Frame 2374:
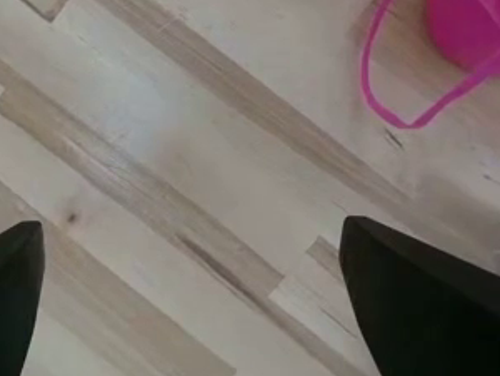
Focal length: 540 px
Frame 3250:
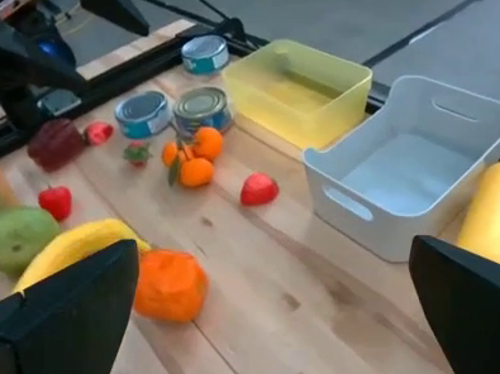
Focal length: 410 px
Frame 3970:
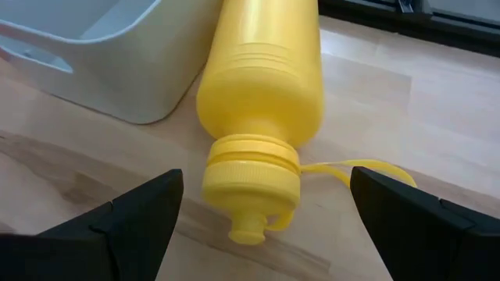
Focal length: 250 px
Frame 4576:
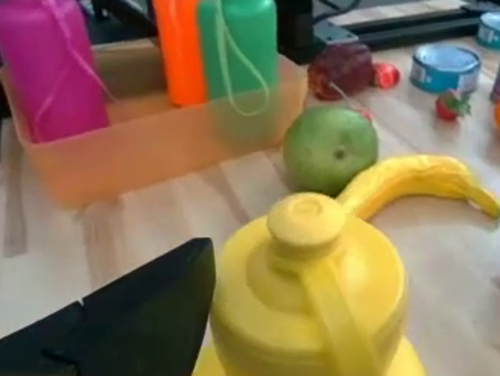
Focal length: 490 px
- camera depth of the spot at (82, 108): 18.8 in
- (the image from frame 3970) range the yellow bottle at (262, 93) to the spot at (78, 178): 5.4 in
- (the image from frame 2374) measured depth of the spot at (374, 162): 11.5 in
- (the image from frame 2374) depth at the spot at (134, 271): 11.7 in
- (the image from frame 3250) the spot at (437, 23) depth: 99.8 in
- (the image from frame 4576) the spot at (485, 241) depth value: 14.3 in
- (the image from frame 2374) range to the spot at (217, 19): 11.0 in
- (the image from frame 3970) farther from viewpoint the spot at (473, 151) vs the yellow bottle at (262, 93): the spot at (473, 151)
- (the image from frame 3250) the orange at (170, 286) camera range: 14.0 in
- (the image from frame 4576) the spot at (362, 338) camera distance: 3.9 in
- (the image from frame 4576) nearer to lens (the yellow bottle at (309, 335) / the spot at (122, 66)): the yellow bottle at (309, 335)
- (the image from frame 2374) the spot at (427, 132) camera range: 11.5 in
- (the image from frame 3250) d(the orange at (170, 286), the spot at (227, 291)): 3.0 in
